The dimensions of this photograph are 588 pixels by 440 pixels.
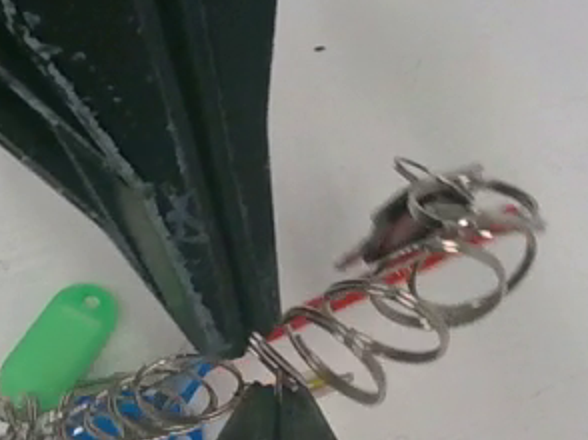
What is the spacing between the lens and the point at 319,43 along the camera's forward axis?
0.295 metres

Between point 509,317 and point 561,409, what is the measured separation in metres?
0.037

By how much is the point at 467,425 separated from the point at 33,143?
19.1 cm

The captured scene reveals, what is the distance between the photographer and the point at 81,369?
24.4cm

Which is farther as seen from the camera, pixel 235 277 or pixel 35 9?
pixel 235 277

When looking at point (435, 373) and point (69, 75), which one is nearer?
point (69, 75)

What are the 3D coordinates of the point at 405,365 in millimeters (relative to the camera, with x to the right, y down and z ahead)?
(39, 51, 268)

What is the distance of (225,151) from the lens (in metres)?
0.107

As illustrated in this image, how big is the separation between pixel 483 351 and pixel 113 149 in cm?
20.5

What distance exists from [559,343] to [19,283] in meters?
0.189

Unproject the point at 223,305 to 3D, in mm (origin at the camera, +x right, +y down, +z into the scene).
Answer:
(-11, 13, 121)

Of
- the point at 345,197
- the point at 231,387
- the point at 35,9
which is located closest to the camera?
the point at 35,9

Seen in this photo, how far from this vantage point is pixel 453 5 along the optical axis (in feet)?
1.009

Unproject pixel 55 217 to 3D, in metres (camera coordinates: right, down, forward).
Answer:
(-0.080, -0.001, 0.263)

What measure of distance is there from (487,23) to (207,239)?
227mm

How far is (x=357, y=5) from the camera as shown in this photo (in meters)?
0.301

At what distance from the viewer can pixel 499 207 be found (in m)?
0.286

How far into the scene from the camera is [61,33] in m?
0.086

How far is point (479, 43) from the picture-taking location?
0.305 metres

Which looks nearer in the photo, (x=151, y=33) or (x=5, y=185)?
(x=151, y=33)

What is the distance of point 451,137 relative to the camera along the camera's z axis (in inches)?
11.55

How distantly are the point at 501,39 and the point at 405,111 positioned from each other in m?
0.050

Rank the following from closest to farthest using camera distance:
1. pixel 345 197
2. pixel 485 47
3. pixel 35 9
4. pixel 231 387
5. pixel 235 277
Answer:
pixel 35 9 < pixel 235 277 < pixel 231 387 < pixel 345 197 < pixel 485 47
